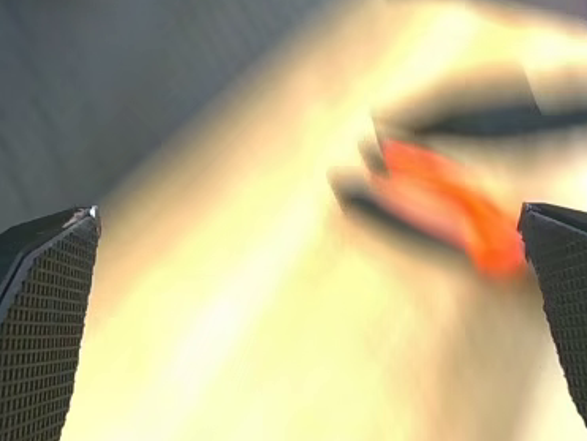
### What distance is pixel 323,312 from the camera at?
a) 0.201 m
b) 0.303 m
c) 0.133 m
b)

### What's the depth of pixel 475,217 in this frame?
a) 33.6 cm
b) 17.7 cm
a)

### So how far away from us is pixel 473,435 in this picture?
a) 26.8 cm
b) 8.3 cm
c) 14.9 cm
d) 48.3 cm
a)

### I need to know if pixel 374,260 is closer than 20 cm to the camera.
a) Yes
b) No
b)

